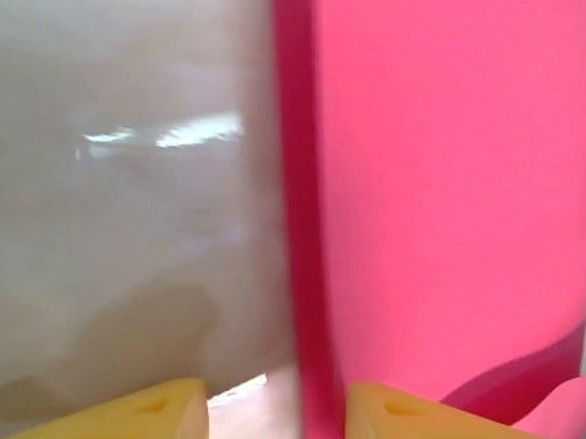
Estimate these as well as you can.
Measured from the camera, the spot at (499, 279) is 13.1 centimeters away.
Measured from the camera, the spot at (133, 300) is 8.4 centimeters away.
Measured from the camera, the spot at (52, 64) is 7.2 centimeters away.
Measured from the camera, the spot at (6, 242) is 7.3 centimeters away.
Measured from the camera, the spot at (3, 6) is 6.7 centimeters away.
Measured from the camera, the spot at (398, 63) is 10.3 centimeters away.
